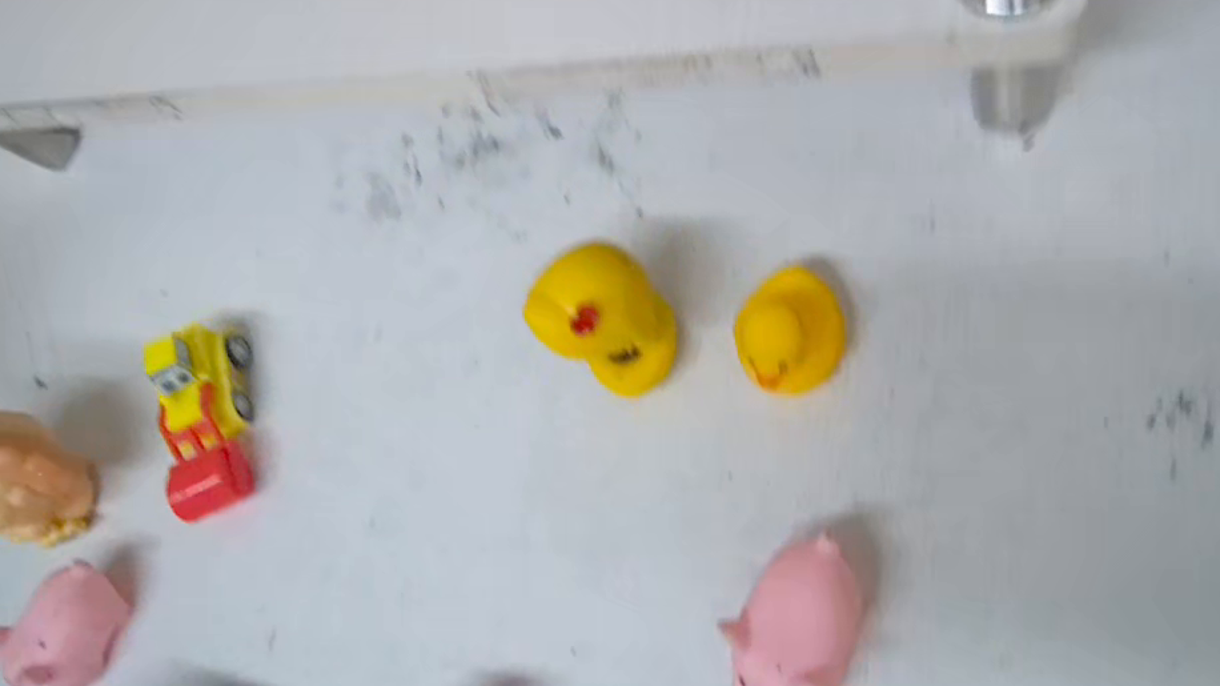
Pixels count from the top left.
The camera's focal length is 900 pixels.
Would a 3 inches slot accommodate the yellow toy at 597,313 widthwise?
yes
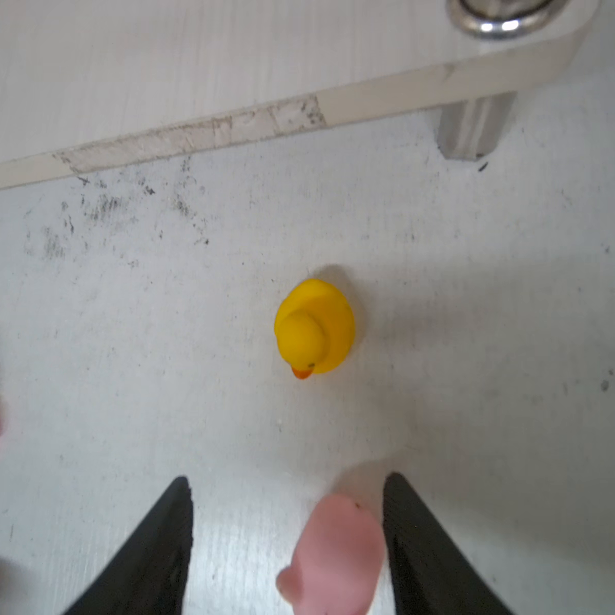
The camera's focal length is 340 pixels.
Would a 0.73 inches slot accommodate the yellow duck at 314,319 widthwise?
no
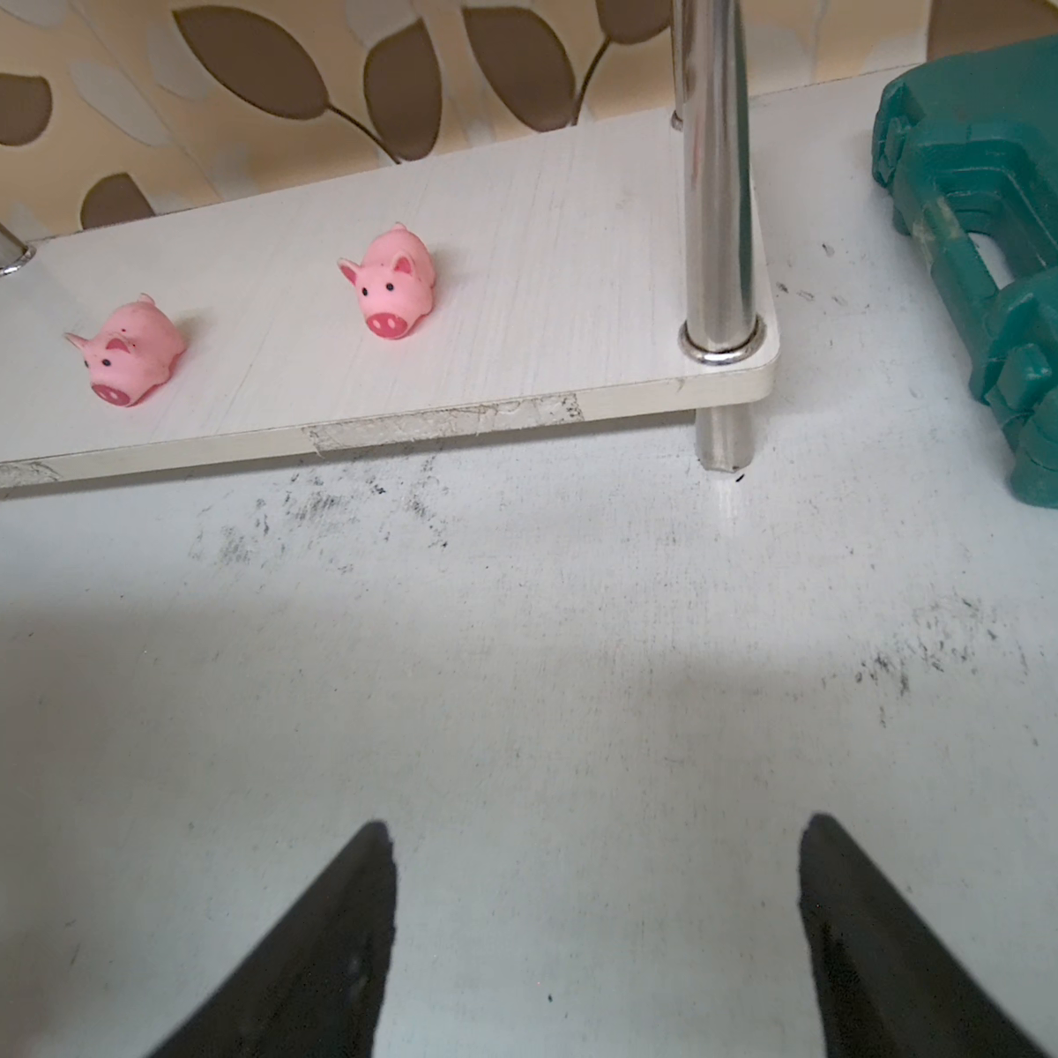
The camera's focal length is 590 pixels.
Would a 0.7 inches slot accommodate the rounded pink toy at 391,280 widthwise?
no
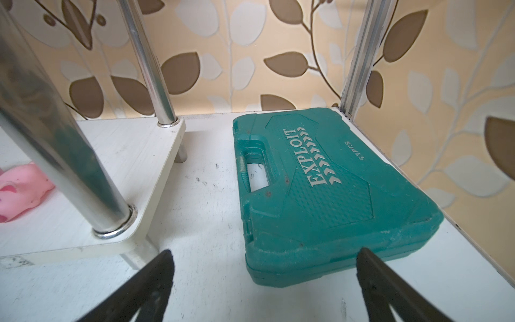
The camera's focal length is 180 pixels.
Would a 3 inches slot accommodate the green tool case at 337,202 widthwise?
no
